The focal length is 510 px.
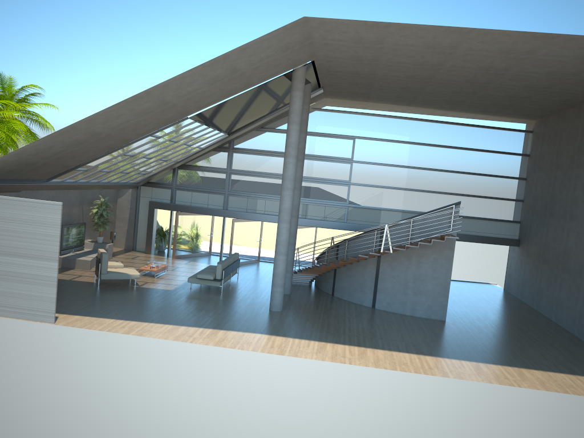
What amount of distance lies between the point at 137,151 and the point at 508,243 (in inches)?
582

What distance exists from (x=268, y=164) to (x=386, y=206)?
5.11 m

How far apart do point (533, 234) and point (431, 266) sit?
6477 millimetres

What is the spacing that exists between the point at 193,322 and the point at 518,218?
578 inches

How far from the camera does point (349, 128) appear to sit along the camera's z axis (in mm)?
20254

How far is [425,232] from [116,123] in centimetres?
923

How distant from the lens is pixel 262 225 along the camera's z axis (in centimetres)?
2233

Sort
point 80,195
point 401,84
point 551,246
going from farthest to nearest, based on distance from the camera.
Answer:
point 80,195
point 551,246
point 401,84

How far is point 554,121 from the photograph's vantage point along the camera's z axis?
18.4 meters

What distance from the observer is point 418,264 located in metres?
15.3

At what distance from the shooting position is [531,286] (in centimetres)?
1889

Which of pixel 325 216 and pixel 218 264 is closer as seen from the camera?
pixel 218 264

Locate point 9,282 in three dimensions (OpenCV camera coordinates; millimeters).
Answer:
(-6411, 1433, 11498)

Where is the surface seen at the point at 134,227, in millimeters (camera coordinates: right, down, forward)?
(-6924, 363, 22209)

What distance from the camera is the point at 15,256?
37.6 feet

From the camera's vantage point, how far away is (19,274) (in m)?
11.5

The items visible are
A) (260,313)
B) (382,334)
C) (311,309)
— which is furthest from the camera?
(311,309)

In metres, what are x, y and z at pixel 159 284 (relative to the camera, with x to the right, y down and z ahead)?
(-4.25, 2.12, 16.27)

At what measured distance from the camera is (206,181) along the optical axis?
21.2 m

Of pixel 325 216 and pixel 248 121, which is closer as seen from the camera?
pixel 248 121

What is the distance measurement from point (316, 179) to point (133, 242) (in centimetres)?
862

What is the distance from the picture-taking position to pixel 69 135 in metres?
11.8

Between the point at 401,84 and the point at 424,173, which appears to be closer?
the point at 401,84
